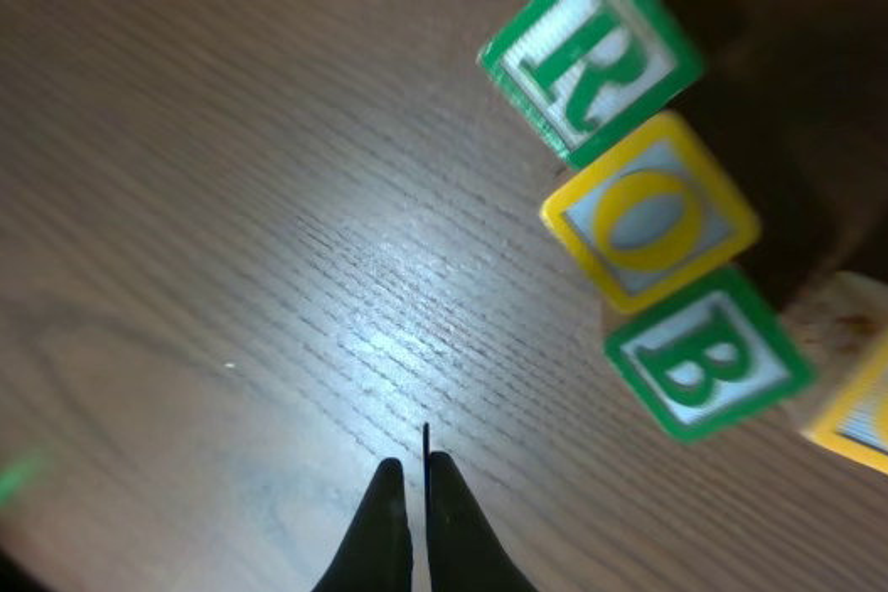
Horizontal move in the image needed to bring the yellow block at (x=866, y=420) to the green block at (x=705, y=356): left.
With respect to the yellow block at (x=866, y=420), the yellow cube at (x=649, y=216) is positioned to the left in the frame.
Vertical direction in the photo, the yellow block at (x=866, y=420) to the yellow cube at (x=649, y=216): up.
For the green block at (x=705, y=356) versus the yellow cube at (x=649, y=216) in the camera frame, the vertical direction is down.
